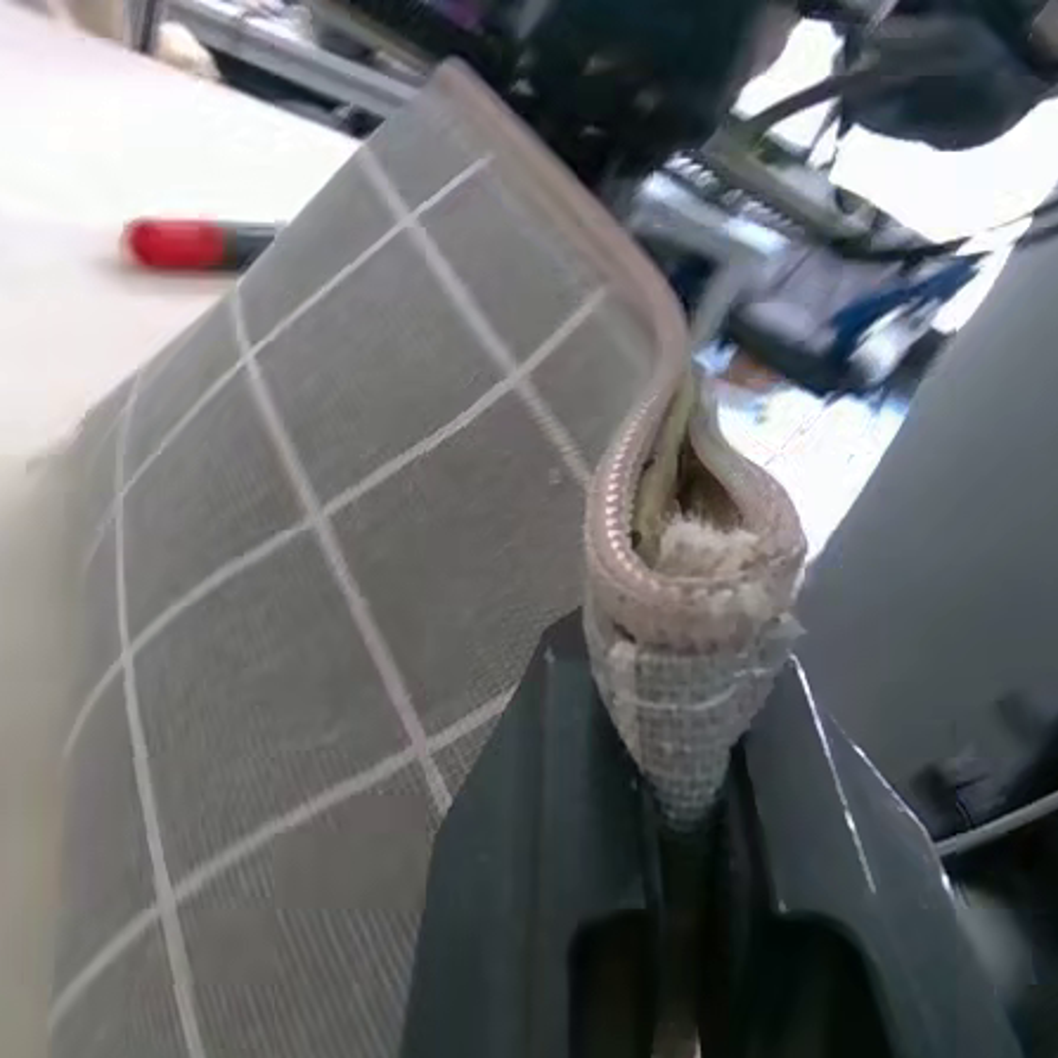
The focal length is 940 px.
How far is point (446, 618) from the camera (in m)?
0.131
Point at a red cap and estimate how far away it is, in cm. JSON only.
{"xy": [190, 247], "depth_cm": 39.9}
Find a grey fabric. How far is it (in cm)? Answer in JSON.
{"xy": [327, 519], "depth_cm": 15.8}
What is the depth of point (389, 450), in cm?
15.7
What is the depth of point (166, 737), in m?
0.158
